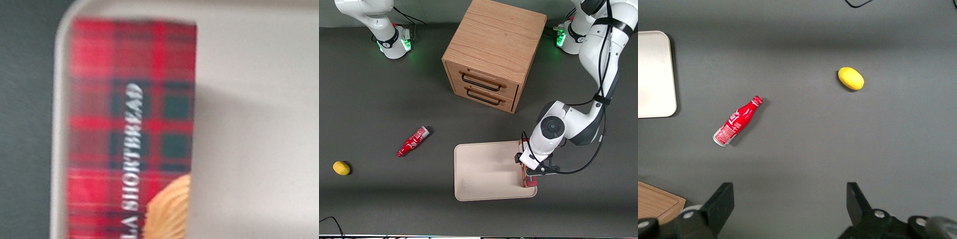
i need the depth for point (207, 26) -> 0.259 m
Check which of the red cookie box at (126, 221) and point (215, 185) is farther from the camera. -> point (215, 185)
How far is point (126, 237) from where the picture was taken? -> 0.130 m
How much distance separates the camera from point (214, 111)? -> 0.254 m
Distance from point (126, 237) to the red cookie box at (126, 221)? -> 0.005 m
At what distance from the camera does point (122, 177) appear? -> 0.131 m
Tell me the distance from the camera to point (58, 75). -> 0.247 m
